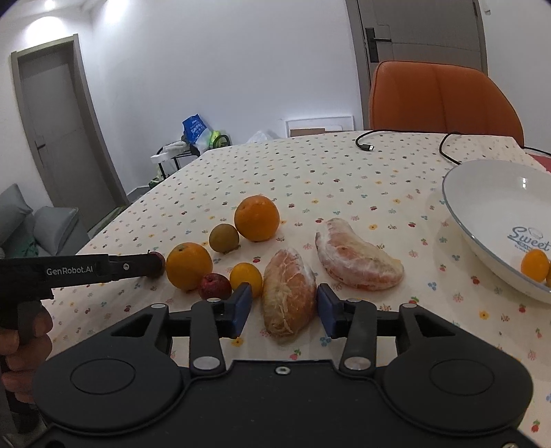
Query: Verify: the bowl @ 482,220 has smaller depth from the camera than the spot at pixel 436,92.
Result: yes
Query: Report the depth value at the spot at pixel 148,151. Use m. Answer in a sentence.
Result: The spot at pixel 148,151 lies at roughly 2.129 m from the camera.
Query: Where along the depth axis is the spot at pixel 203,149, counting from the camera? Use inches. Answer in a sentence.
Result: The z-distance from the camera to the spot at pixel 203,149 is 67.7 in.
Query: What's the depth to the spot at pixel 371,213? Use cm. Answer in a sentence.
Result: The estimated depth of the spot at pixel 371,213 from the camera is 23.5 cm.
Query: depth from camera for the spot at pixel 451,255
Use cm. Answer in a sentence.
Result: The range from the camera to the spot at pixel 451,255 is 17.0 cm.
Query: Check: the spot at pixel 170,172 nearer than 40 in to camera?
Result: no
